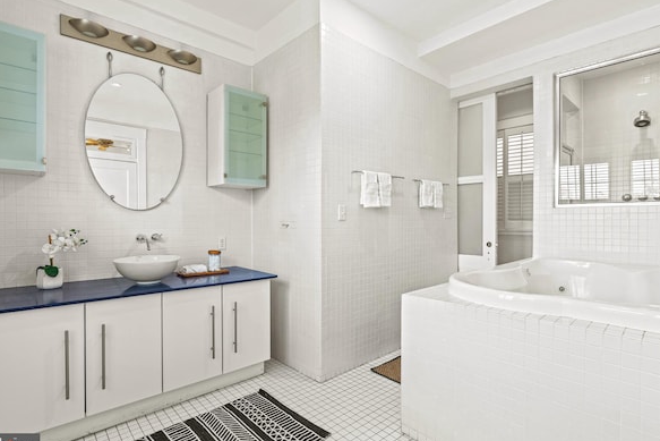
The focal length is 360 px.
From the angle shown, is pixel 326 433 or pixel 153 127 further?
pixel 153 127

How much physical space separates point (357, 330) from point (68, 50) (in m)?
2.61

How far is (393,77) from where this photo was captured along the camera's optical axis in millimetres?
2946

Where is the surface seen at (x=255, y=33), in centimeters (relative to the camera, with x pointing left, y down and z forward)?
(62, -155, 297)

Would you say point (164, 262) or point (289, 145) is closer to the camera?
point (164, 262)

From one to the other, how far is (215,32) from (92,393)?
2516 mm

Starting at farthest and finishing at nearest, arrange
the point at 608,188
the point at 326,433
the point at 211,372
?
the point at 608,188, the point at 211,372, the point at 326,433

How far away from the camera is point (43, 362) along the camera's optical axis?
166cm

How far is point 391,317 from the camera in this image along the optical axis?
2911mm

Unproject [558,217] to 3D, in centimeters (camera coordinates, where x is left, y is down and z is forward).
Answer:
(-179, -3, 287)

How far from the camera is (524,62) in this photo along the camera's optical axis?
3.05 meters

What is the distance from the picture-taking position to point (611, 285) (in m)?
2.46

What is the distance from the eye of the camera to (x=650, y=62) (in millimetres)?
2498

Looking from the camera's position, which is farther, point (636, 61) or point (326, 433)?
point (636, 61)

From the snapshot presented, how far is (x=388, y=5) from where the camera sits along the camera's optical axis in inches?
103

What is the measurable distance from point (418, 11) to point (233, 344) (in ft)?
8.89

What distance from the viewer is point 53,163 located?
2099mm

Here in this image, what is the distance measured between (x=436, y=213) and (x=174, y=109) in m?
2.37

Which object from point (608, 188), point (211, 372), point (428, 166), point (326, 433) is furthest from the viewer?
point (428, 166)

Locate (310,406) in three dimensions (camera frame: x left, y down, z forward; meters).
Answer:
(0.11, 1.08, 2.11)

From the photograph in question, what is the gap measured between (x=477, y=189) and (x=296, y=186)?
193 centimetres

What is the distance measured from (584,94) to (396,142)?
1448 millimetres

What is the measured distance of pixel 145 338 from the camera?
6.42 feet
